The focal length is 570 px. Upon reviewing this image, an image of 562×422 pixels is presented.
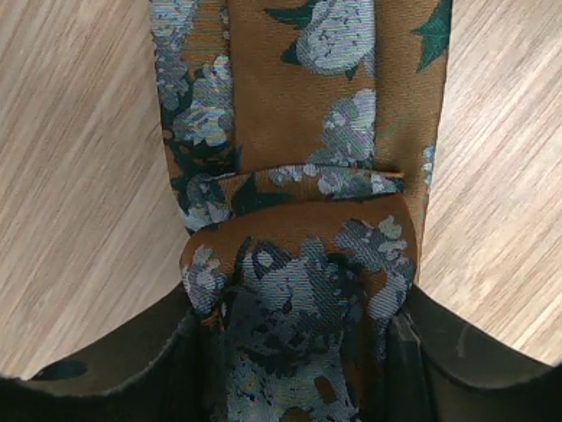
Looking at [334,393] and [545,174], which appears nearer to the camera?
[334,393]

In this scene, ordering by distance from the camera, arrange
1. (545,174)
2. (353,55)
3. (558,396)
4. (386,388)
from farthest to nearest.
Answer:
(545,174) > (353,55) > (386,388) > (558,396)

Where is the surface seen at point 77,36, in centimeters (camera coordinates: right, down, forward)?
(-4.7, -4.0, 13.1)

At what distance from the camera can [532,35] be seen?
13.1 cm

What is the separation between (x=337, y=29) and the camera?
121 millimetres

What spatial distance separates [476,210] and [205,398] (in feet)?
0.285

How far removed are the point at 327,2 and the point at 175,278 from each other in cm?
8.3

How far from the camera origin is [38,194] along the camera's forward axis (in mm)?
147

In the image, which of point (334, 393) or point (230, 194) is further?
point (230, 194)

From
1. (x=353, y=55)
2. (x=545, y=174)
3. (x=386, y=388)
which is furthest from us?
(x=545, y=174)

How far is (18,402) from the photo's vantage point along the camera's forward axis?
43 mm

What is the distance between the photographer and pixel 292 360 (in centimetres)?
11.3

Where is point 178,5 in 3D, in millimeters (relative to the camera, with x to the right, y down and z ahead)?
(-22, -45, 123)

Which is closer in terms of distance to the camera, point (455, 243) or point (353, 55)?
point (353, 55)

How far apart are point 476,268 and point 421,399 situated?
0.091m

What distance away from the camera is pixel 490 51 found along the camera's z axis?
13.2 cm

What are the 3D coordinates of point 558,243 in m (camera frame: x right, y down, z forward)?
(0.077, 0.009, 0.153)

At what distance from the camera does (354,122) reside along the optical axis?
129mm

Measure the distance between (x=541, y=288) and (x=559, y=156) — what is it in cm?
3.9

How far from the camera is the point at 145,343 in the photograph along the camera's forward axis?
0.085m

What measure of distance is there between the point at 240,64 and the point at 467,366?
0.083m

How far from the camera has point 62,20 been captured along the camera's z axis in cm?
13.0
